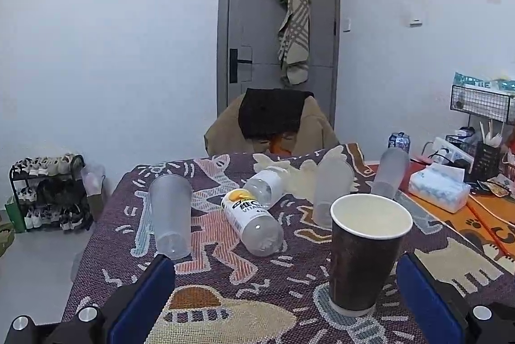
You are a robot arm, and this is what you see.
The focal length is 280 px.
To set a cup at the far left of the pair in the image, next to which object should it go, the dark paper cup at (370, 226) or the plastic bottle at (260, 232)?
the plastic bottle
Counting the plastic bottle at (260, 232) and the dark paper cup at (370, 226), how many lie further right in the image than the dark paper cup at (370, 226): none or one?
none
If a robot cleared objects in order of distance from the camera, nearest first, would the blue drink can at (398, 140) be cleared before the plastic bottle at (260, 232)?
no
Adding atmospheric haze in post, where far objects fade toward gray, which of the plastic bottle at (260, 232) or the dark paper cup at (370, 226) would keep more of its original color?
the dark paper cup
